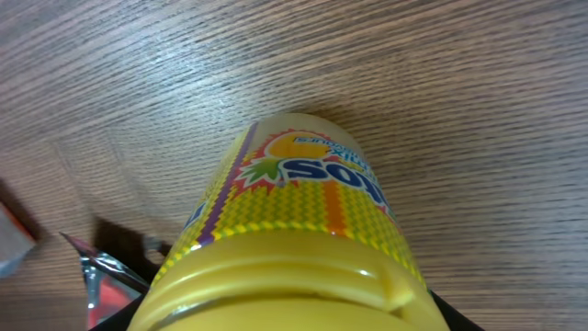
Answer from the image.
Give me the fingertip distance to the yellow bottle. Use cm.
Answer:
5.0
